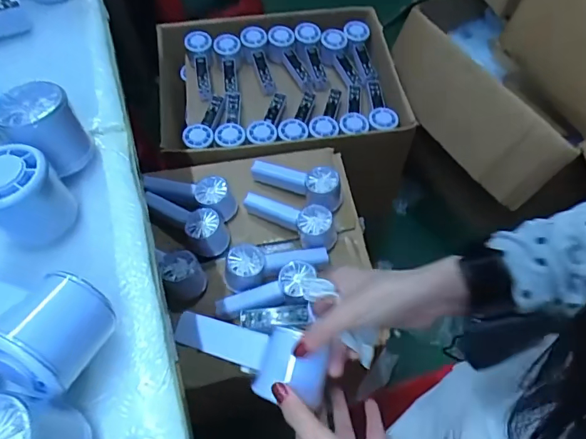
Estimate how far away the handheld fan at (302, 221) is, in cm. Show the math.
Edge pixels: (244, 208), (335, 225)
True span ≈ 14.3 cm
Span in pixels = √((335 - 244)² + (225 - 208)²) = 93 px
Focal length ≈ 460 px
Distance from the camera = focal length × true span / span in pixels = 460 × 14.3 / 93 = 70.7 cm
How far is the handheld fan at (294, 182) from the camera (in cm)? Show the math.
Edge pixels: (251, 166), (341, 199)
True span ≈ 15.7 cm
Span in pixels = √((341 - 251)² + (199 - 166)²) = 96 px
Distance from the camera = focal length × true span / span in pixels = 460 × 15.7 / 96 = 75.2 cm
